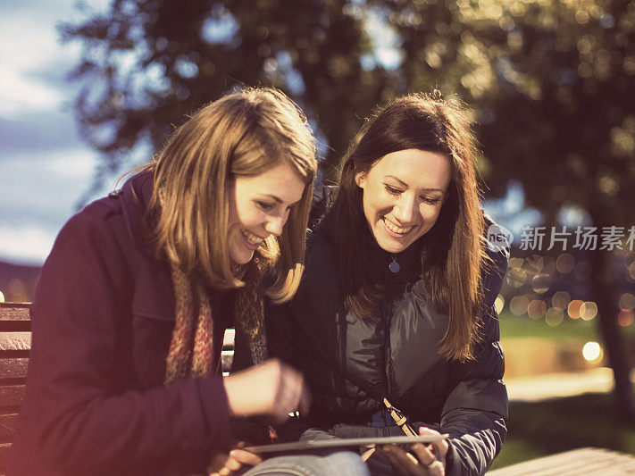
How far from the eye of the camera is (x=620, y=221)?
987 centimetres

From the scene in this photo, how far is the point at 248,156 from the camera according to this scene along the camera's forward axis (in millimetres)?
2116

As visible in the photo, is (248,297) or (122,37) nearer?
(248,297)

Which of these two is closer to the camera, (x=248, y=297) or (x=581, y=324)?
(x=248, y=297)

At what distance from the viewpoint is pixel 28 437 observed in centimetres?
190

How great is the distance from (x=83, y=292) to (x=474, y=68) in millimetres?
5846

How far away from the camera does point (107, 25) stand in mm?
6772

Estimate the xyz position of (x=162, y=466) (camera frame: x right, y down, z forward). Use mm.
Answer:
(-409, 602, 2008)

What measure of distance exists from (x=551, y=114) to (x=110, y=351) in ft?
28.3

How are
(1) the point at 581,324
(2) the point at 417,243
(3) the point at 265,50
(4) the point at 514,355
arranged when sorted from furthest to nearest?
(1) the point at 581,324 > (4) the point at 514,355 > (3) the point at 265,50 > (2) the point at 417,243

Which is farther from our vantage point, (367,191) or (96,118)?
(96,118)

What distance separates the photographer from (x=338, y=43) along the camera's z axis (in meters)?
6.81

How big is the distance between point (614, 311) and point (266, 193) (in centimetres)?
1009

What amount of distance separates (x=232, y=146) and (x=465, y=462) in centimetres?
128

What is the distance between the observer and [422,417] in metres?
2.90

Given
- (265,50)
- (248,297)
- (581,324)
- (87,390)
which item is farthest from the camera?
(581,324)

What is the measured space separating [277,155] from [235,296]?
1.86 feet

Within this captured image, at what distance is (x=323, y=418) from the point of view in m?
2.89

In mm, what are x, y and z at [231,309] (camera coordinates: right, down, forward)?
(-283, 236, 2518)

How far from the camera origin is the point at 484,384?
2878 mm

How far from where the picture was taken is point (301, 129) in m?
2.33

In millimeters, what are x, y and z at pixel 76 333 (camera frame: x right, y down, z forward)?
(-588, 233, 1863)

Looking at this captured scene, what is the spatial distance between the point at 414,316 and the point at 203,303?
92cm
